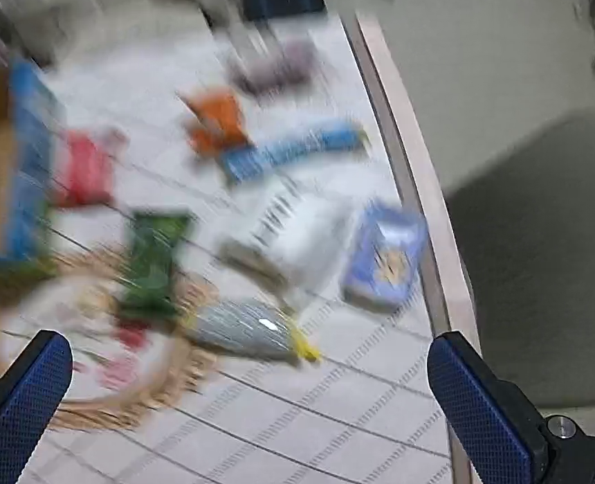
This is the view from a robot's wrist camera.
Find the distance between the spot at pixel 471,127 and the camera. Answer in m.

Around 1.317 m.

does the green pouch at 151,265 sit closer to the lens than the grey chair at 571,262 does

Yes

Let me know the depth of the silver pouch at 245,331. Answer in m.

Around 0.396 m.

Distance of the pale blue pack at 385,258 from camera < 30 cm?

No

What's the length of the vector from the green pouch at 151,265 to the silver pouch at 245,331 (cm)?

approx 11.3 cm

